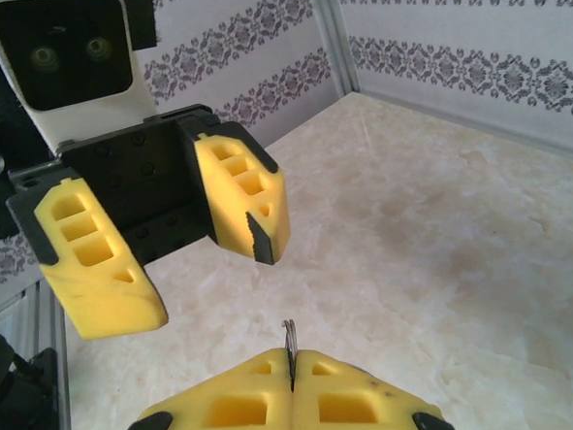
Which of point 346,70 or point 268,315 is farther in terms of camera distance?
point 346,70

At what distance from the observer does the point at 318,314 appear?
45.4 cm

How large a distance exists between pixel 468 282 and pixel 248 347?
0.263 m

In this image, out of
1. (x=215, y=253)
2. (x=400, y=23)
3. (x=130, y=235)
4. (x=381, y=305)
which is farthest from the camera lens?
(x=400, y=23)

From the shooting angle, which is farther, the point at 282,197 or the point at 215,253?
the point at 215,253

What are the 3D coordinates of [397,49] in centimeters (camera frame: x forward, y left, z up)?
(70.0, -20.4, 30.1)

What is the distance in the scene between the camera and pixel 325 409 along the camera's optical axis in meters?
0.069

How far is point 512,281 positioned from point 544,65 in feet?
0.970

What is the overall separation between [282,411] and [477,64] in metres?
0.641

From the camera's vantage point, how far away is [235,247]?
0.577 feet

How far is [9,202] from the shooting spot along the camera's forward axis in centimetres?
13.6

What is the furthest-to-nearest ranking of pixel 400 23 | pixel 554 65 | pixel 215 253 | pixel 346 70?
pixel 346 70 → pixel 400 23 → pixel 215 253 → pixel 554 65

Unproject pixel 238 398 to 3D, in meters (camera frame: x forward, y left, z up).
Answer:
(0.070, 0.009, -0.034)

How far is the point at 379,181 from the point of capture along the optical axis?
1.936 feet

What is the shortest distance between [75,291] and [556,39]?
57.2 centimetres

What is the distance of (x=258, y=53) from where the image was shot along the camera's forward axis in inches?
30.17

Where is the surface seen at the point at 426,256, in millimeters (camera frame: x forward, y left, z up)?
(458, -169, -51)

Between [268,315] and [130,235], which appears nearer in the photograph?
[130,235]

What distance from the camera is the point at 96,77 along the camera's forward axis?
0.156m

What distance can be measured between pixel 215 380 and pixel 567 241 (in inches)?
18.11

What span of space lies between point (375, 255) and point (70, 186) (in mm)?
400

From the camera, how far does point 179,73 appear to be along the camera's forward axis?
0.711m

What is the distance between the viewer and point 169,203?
196 millimetres
